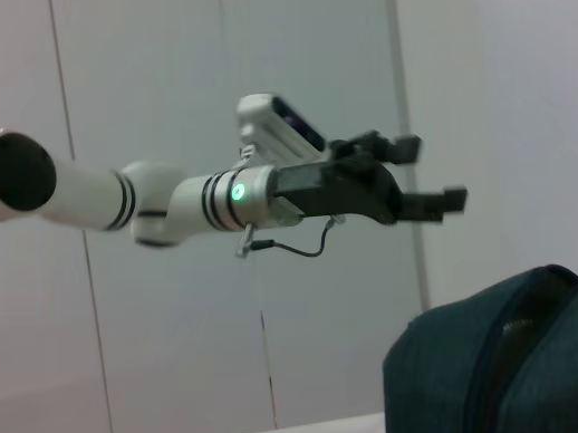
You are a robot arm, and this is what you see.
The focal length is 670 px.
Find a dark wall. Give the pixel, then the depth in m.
I can't see the dark wall here.
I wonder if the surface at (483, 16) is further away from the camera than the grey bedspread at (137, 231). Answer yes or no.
I can't answer that: there isn't a grey bedspread in the photo.
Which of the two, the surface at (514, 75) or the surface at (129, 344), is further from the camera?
The surface at (129, 344) is more distant.
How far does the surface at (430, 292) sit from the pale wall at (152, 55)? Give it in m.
About 0.82m, straight-line.
